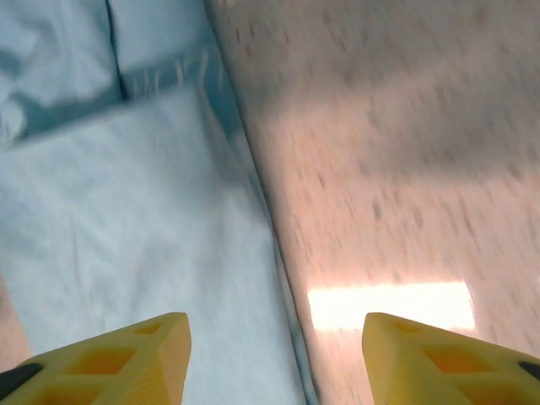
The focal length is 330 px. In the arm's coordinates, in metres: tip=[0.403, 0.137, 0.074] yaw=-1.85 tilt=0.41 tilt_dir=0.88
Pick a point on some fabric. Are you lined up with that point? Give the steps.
Fabric: pixel (59, 78)
Spot straight below the gripper: (326, 246)
Error right in the picture ≈ -0.124 m
Error up in the picture ≈ 0.074 m
Picture right, in the arm's axes = (cos(yaw), sin(yaw)) = (cos(-1.85), sin(-1.85)) = (-0.276, -0.961)
Picture up, in the arm's axes = (-sin(yaw), cos(yaw)) = (0.961, -0.276)
Move = error right × picture right + error up × picture up = -0.124 × (-0.276, -0.961) + 0.074 × (0.961, -0.276) = (0.105, 0.099) m
New position = tip + move = (0.403, 0.137) + (0.105, 0.099) = (0.508, 0.236) m
Distance to move = √(0.105² + 0.099²) = 0.144 m
Lined up (within 0.02 m)? 0.144 ≥ 0.02, so no
